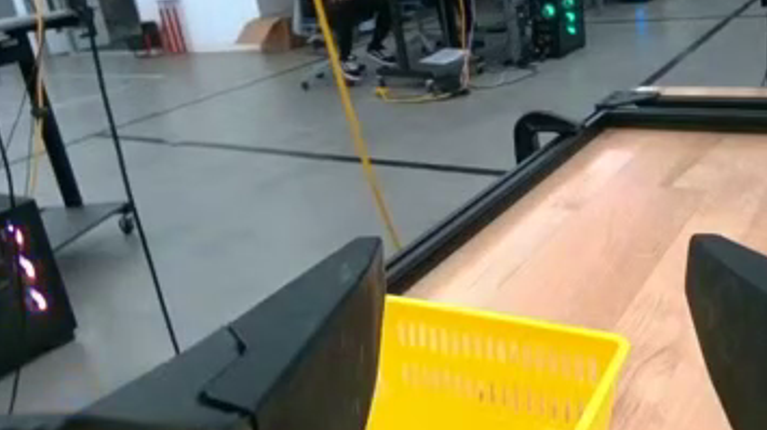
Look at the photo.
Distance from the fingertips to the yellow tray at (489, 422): 0.290m.
